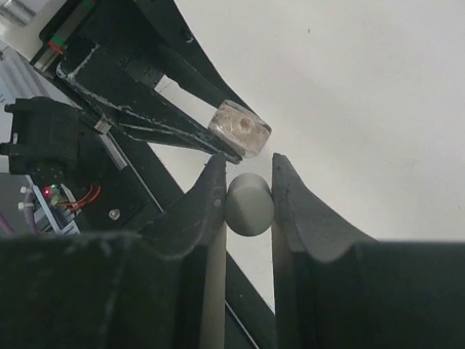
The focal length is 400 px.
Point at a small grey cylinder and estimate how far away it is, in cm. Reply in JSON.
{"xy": [249, 205], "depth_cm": 12.1}
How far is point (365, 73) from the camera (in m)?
0.515
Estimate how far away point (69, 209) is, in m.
0.532
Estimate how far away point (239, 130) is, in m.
0.228
